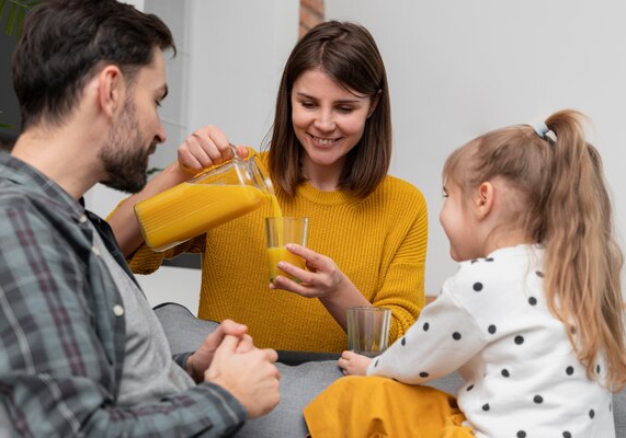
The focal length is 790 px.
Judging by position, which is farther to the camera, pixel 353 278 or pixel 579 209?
pixel 353 278

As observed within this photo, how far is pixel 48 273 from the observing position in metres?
0.93

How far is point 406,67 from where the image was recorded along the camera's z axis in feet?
15.1

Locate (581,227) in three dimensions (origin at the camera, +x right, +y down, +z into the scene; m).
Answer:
(0.44, 0.01, 1.31)

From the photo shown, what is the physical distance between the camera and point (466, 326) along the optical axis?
1.22m

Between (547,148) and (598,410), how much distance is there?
0.44 m

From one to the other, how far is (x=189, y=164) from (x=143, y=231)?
17 cm

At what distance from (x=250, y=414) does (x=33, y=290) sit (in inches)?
12.8

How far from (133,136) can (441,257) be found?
3311mm

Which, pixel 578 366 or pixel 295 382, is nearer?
pixel 578 366

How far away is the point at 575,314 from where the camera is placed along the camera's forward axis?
1.22 meters

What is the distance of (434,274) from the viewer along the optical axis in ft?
14.2

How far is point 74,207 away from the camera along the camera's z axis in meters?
1.09

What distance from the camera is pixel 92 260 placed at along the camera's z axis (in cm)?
102

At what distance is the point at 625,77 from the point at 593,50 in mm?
219

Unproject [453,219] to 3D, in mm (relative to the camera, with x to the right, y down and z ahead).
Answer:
(249, 1, 1404)

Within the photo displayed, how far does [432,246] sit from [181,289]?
1.56 m

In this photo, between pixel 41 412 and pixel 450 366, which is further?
pixel 450 366

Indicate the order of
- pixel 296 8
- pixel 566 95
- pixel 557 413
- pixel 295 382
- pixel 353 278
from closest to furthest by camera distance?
pixel 557 413 → pixel 295 382 → pixel 353 278 → pixel 566 95 → pixel 296 8

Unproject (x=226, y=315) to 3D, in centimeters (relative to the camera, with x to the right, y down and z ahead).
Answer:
(-22, 24, 200)

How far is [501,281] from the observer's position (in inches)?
48.0

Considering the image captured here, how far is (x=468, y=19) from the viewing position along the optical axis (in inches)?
170

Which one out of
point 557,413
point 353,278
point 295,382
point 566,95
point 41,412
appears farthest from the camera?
point 566,95
